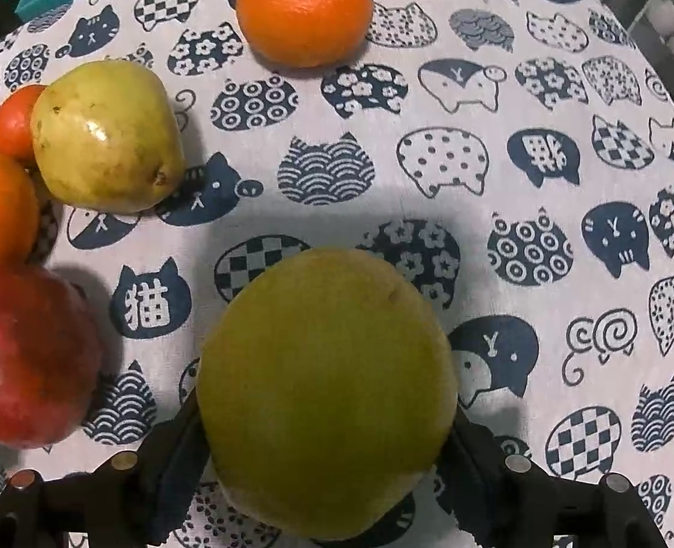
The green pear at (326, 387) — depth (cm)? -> 7.7 cm
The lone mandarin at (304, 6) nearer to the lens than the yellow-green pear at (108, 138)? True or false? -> false
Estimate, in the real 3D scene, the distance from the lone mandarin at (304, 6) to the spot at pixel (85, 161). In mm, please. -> 102 mm
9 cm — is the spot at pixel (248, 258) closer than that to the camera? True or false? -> false
